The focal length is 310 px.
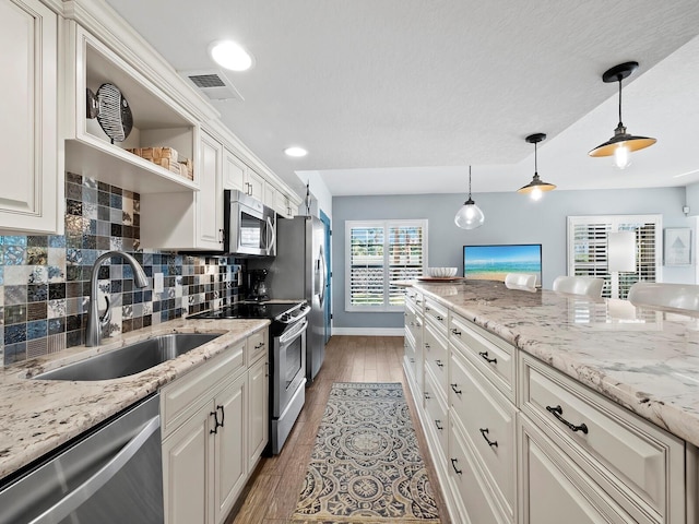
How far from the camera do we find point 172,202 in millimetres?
1817

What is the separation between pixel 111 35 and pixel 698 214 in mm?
7805

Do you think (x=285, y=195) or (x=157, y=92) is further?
(x=285, y=195)

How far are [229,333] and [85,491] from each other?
91cm

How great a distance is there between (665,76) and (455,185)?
119 inches

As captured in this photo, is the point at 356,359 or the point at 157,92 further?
the point at 356,359

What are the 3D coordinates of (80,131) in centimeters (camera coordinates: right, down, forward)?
(-92, -44, 106)

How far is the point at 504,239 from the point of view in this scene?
564 centimetres

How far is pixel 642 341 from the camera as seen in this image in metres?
0.78

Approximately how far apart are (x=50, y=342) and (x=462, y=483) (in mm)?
1847

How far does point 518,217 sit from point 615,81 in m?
4.40

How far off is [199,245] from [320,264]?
1864mm

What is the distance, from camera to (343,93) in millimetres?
1751

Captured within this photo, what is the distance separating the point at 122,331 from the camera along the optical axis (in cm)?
164

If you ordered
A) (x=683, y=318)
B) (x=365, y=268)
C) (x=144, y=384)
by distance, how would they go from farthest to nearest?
(x=365, y=268)
(x=683, y=318)
(x=144, y=384)

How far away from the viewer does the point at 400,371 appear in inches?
146

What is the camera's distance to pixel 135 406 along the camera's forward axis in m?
0.90

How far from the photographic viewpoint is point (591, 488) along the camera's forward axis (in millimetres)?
609

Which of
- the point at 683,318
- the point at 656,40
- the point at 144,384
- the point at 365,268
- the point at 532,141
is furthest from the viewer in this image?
the point at 365,268

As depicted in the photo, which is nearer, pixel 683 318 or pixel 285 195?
pixel 683 318

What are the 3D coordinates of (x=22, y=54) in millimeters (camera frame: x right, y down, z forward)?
(-970, -617, 922)

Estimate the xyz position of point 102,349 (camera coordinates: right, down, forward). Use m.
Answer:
(-1.08, 0.38, 1.35)

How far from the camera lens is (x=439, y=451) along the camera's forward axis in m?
1.83
